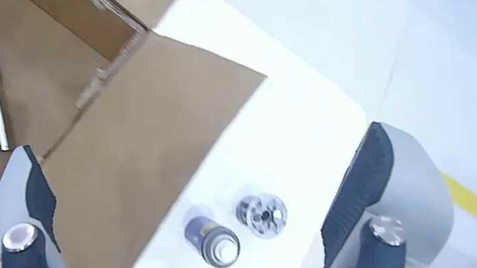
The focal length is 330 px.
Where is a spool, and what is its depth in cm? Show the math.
Pixel: (261, 216)
Edge pixels: (248, 229), (276, 195)
Size in pixels = √((276 − 248)² + (229 − 195)²) = 44 px
Real size ≈ 5.4 cm
Distance = focal length × real size / size in pixels = 330 × 5.4 / 44 = 40.5 cm
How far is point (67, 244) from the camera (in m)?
0.22
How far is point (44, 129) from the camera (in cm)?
39.2
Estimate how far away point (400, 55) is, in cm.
133.4
